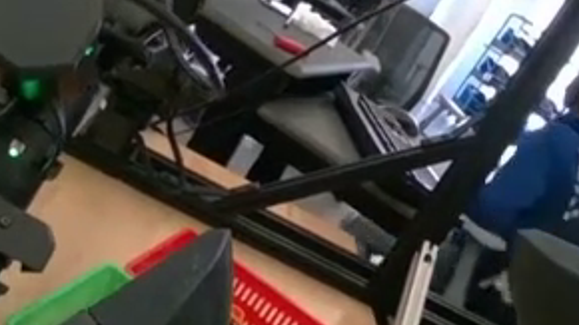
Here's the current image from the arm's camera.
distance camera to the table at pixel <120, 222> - 64 centimeters
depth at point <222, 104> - 103 centimeters
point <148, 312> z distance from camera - 8 centimeters
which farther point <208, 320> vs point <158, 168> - Point <158, 168>
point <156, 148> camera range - 79 centimeters
